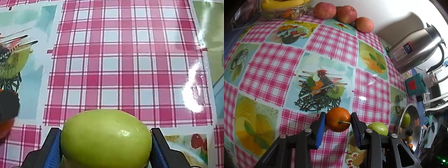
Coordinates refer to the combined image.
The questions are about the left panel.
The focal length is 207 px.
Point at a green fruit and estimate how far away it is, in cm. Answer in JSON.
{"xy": [106, 143], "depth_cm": 9.8}
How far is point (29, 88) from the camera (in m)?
0.158
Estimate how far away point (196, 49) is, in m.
0.155
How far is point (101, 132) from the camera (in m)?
0.100
